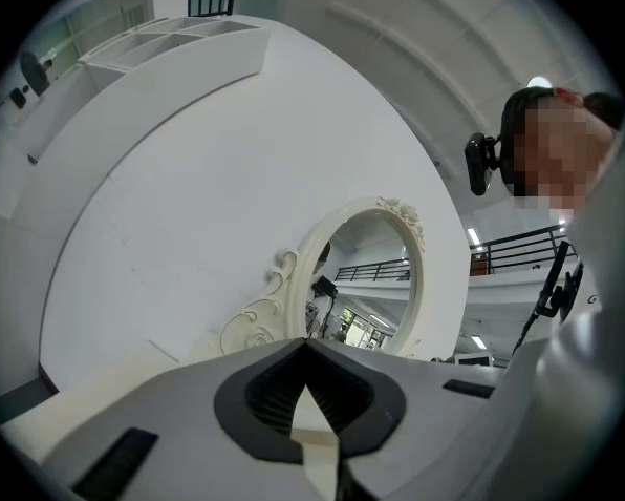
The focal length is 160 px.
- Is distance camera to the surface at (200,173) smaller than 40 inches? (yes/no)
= yes
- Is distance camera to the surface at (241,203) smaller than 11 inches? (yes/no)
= no
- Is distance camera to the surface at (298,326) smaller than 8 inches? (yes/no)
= no
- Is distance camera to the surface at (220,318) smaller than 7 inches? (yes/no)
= no
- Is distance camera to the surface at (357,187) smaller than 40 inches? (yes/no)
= yes
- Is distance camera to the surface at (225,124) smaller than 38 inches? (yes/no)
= yes
